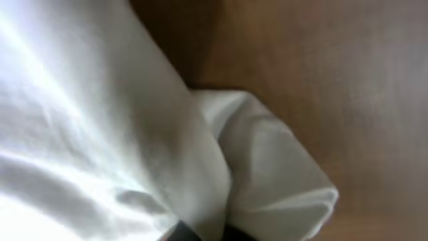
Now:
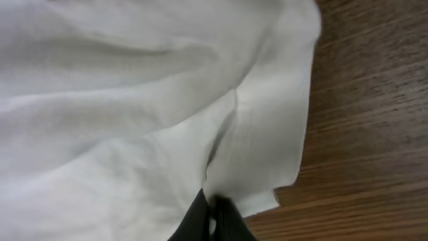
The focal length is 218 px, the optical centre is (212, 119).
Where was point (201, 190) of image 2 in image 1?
moved
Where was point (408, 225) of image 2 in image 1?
out of view
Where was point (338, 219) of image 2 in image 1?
out of view
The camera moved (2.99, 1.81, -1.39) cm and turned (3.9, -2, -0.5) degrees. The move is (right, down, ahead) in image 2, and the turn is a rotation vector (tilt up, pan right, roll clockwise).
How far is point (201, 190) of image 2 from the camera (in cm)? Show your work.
Match in image 1: it moved, so can't triangulate
Depth ≈ 8.8 cm
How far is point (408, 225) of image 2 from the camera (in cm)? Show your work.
Match in image 1: out of view, so can't triangulate
Depth ≈ 10.7 cm
